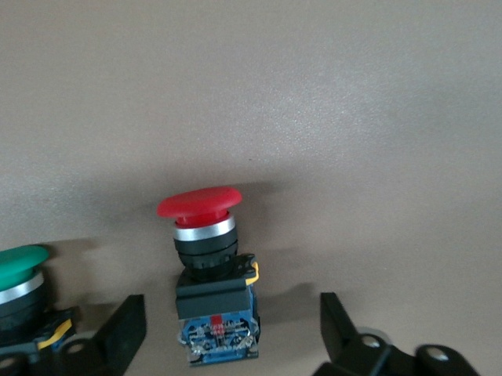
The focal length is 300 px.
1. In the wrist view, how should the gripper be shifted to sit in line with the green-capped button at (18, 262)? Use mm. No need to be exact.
That's 102 mm left and 27 mm up.
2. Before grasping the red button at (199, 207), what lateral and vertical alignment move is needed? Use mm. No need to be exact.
That's 13 mm left and 54 mm up.
